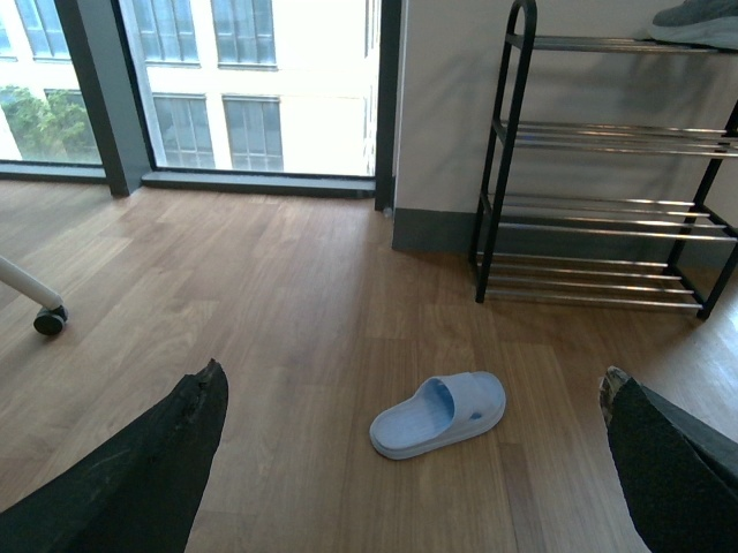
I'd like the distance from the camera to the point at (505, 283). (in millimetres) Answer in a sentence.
The range from the camera to the point at (505, 283) is 1046 mm.
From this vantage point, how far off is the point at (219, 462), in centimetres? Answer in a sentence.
The distance from the camera to the point at (219, 462) is 65.4 cm.
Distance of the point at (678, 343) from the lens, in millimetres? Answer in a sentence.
In this image, the depth of the point at (678, 343) is roughly 871 mm.
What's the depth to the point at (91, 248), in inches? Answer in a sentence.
Measured from the camera, the point at (91, 248) is 47.6 in away.
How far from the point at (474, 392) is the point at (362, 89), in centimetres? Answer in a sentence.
The 3D distance between the point at (362, 89) and the point at (474, 392) comes to 131.6 cm.
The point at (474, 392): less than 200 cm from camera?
Yep.
